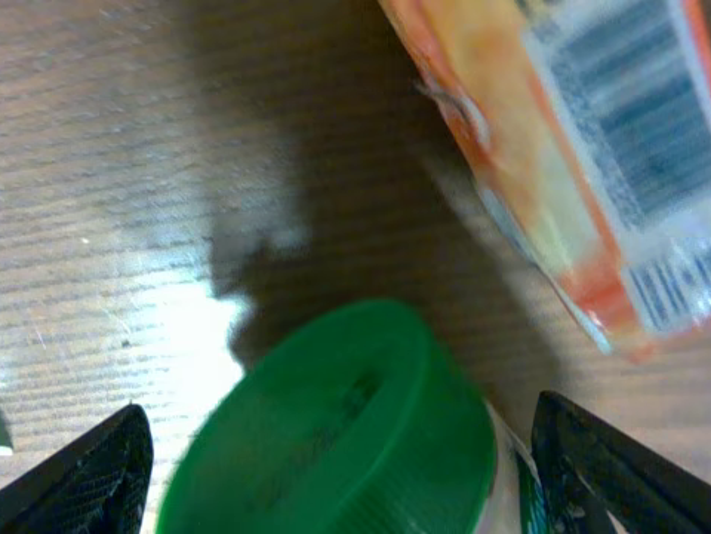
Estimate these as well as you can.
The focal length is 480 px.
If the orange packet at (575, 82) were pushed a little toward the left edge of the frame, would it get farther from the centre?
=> no
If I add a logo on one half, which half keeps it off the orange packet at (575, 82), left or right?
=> left
